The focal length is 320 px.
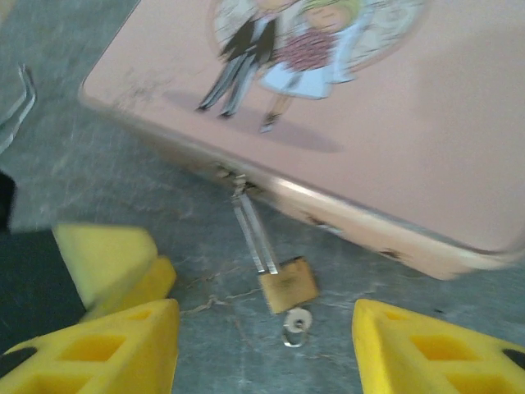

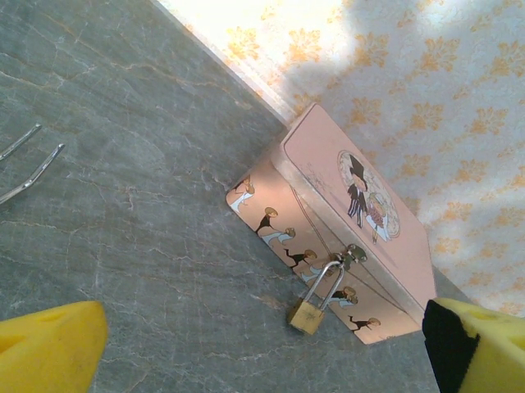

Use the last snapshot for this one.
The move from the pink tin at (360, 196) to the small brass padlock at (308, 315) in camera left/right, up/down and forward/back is 0.065m to the left, 0.110m down and 0.054m back.
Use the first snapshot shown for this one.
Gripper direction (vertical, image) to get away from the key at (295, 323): up.
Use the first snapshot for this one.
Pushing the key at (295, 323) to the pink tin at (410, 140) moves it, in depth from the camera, closer
